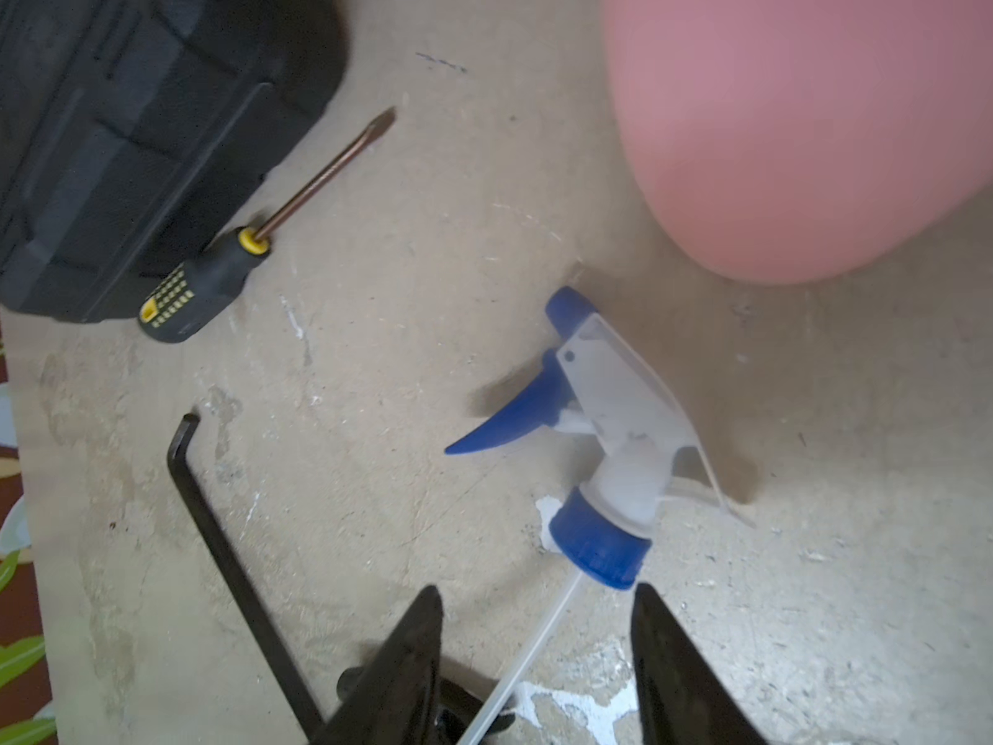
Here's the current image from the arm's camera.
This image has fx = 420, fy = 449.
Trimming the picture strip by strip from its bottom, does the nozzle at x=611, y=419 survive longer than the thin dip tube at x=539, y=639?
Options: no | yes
yes
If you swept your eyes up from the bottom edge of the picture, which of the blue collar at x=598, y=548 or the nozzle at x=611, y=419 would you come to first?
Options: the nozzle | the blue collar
the blue collar
